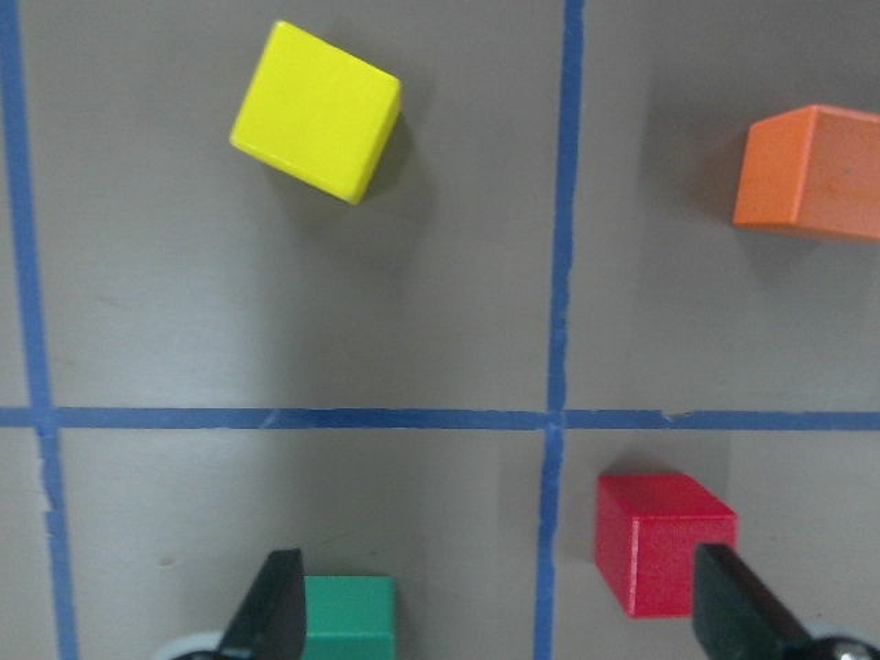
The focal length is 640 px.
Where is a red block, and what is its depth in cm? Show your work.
Position in the image: (652, 516)
Endpoints: (665, 475), (665, 616)
Size in pixels = 616 - 475 = 141 px
True size ≈ 6.6 cm
Distance from the camera = focal length × true size / size in pixels = 640 × 6.6 / 141 = 30.0 cm
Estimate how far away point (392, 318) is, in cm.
30.0
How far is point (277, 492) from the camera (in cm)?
30.9
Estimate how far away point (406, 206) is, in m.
0.293
